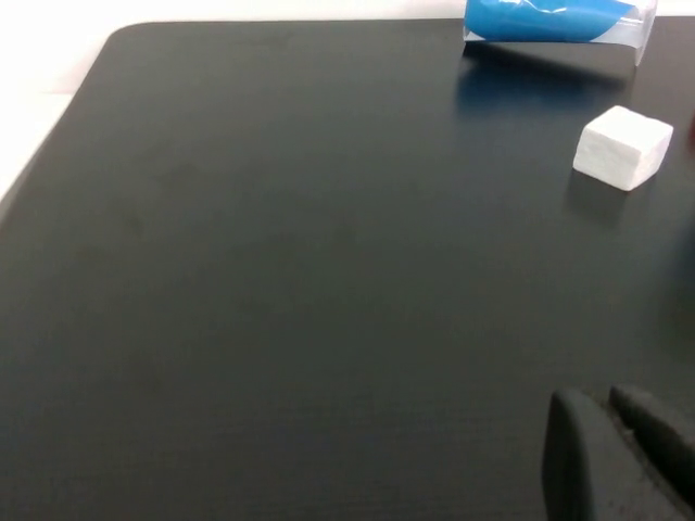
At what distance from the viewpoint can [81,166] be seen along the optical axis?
38.1 cm

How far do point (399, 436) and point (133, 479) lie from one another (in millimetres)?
91

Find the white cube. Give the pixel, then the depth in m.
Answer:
[621,147], 0.358 m

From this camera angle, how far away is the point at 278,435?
0.236 metres

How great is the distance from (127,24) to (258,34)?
11.6cm

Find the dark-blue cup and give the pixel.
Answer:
[548, 17]

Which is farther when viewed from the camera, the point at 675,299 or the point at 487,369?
the point at 675,299

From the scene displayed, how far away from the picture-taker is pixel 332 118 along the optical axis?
1.424ft

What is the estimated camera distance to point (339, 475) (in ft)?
0.733

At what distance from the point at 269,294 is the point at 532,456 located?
130mm

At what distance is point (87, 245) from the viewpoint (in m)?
0.323

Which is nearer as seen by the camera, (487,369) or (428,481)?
(428,481)

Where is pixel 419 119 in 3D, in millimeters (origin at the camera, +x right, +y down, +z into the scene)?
(46, -97, 434)

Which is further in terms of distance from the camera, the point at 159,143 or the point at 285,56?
the point at 285,56

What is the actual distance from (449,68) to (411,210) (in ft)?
0.641

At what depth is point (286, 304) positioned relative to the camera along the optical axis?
0.290 m

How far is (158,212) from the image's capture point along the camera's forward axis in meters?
0.346

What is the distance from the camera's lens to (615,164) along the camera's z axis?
1.198 ft

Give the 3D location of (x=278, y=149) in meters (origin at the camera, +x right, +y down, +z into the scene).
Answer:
(-0.043, -0.072, 0.401)
